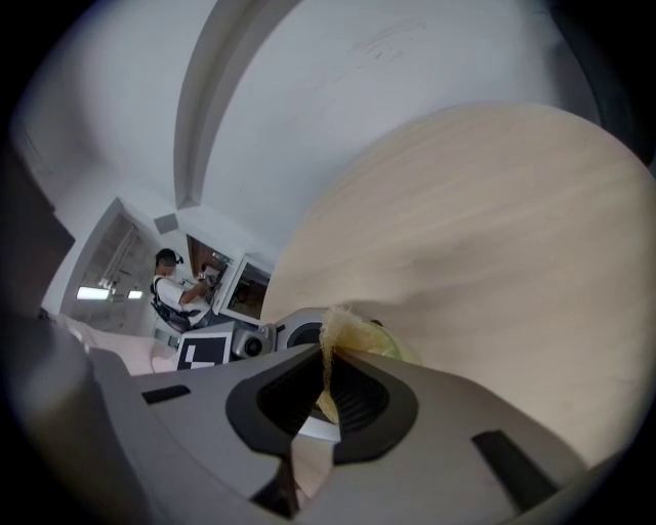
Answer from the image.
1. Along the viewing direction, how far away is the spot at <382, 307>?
8.3 in.
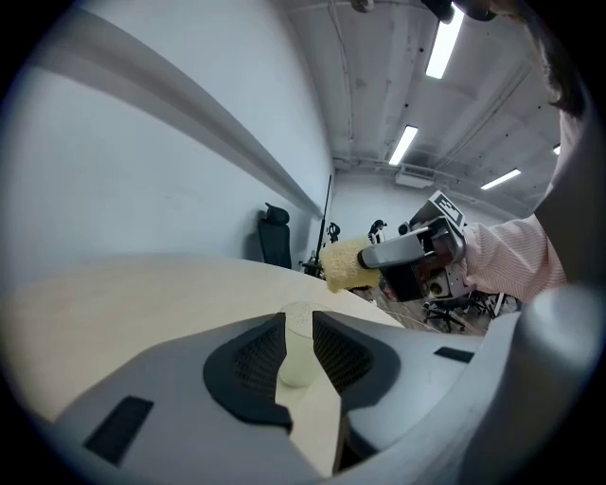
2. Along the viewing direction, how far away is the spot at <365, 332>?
2.7 in.
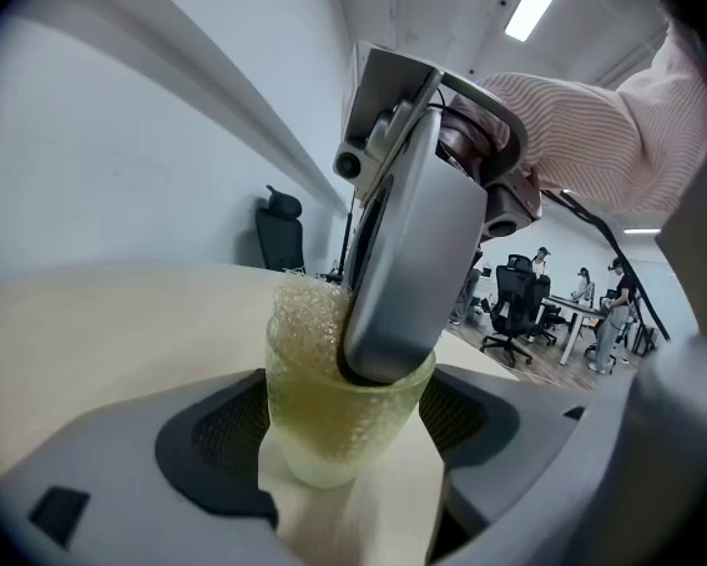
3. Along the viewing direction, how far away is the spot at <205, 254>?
28.7 in.
